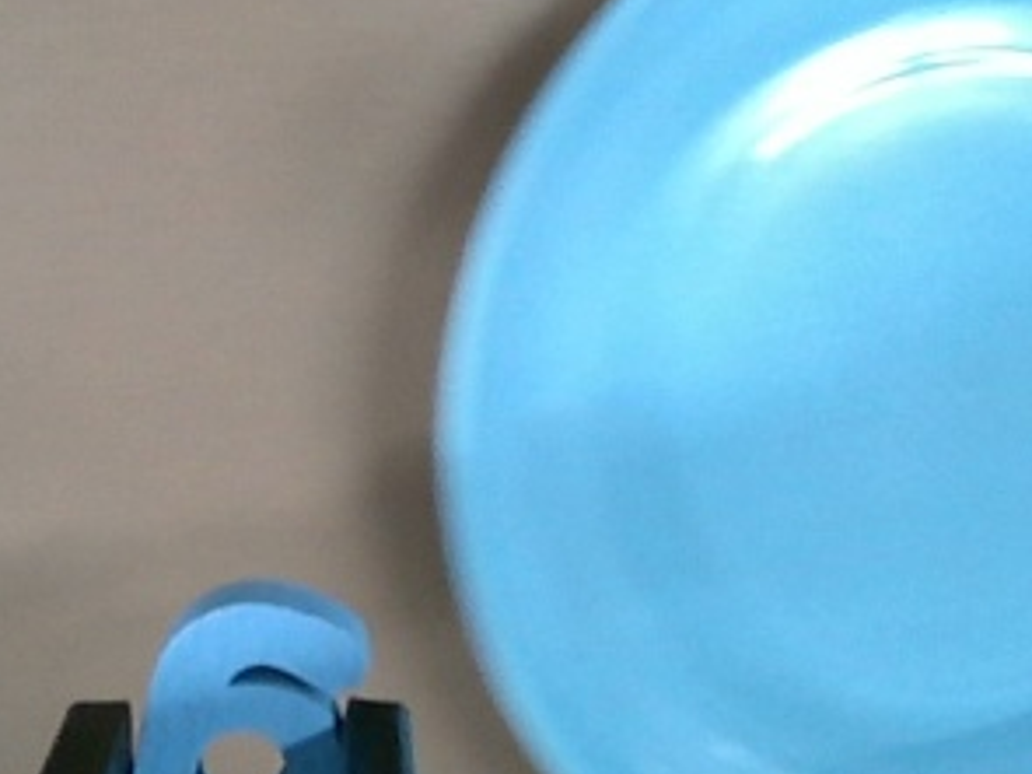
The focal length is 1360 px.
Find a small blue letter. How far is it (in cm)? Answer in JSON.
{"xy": [246, 726], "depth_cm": 14.8}
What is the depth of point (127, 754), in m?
0.153
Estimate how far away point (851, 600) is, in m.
0.243
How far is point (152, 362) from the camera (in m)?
0.235
